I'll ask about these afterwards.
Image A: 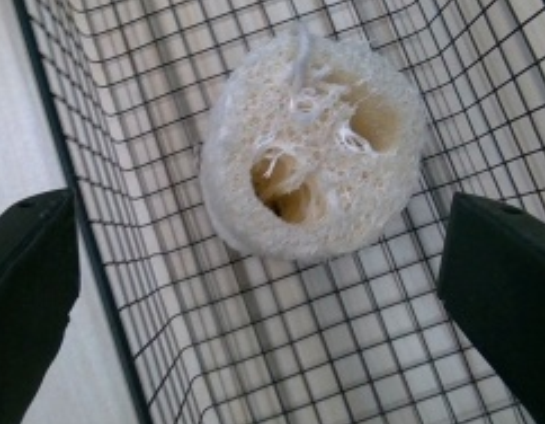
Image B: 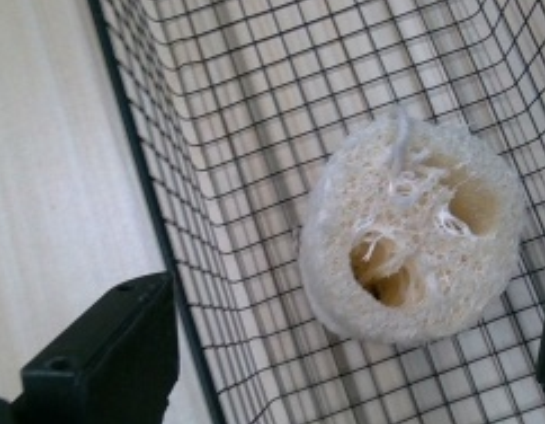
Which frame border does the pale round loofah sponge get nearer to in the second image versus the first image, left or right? Right.
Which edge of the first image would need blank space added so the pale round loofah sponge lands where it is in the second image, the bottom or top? Top.
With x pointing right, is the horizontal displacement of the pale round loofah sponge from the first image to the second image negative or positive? Positive.
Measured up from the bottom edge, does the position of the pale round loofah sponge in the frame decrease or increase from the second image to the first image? Increase.
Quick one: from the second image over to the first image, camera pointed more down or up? Down.
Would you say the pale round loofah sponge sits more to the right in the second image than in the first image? Yes.
